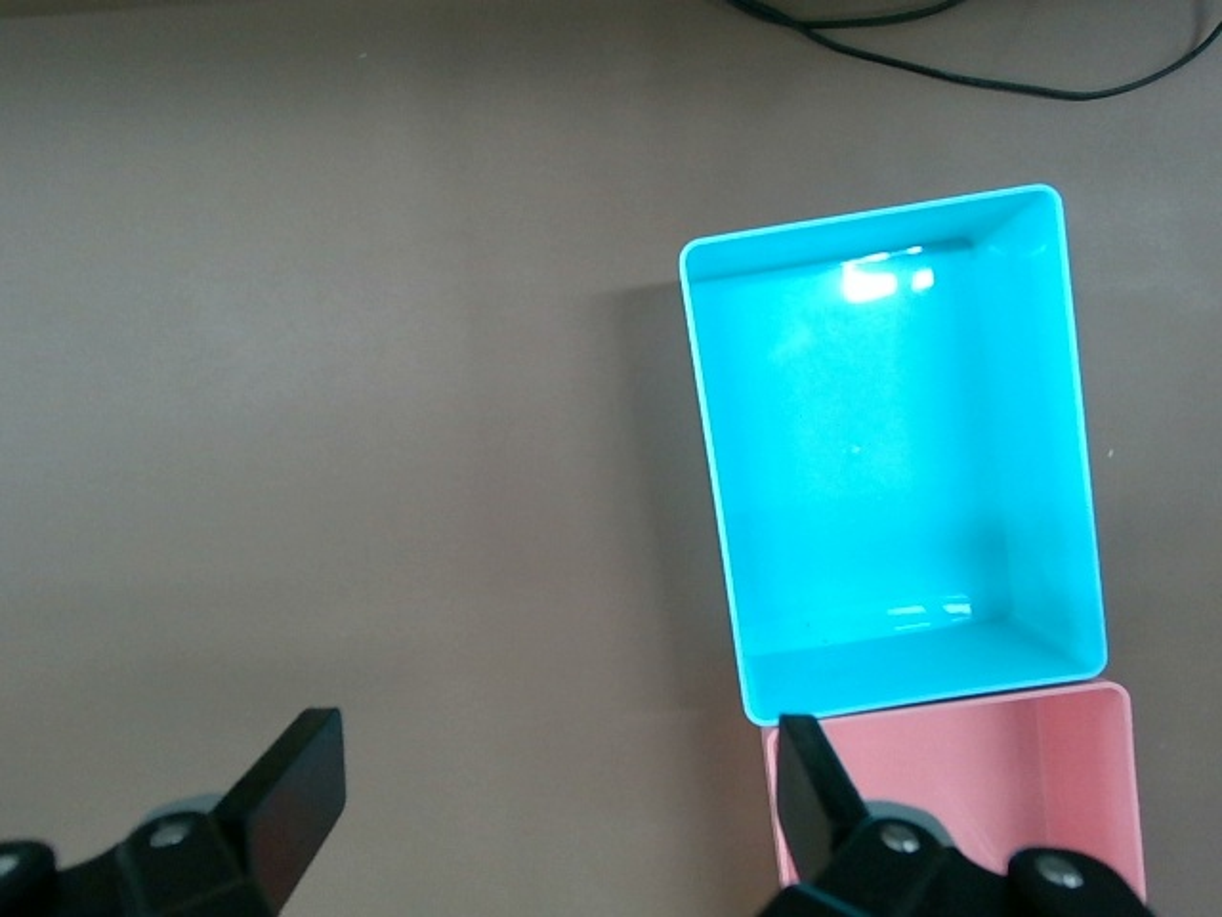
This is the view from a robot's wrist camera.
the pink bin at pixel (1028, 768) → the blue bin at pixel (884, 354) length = 34.6 centimetres.
